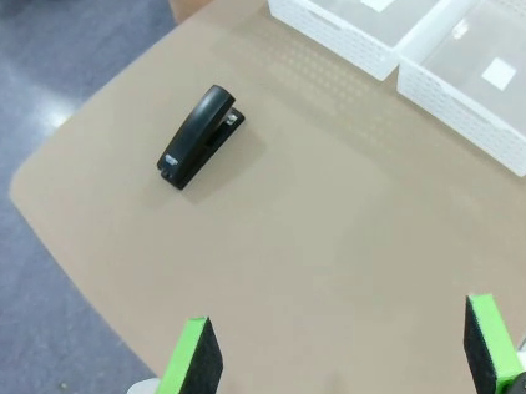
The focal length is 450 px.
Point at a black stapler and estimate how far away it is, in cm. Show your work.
Pixel: (213, 120)
Endpoints: (163, 178), (232, 97)
Apparent size = √((232 - 163)² + (178 - 97)²) = 106 px
Actual size ≈ 11.7 cm
Distance from the camera = focal length × actual size / apparent size = 450 × 11.7 / 106 = 49.7 cm
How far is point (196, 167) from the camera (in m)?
0.510
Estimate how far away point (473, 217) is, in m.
0.491
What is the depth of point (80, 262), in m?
0.472
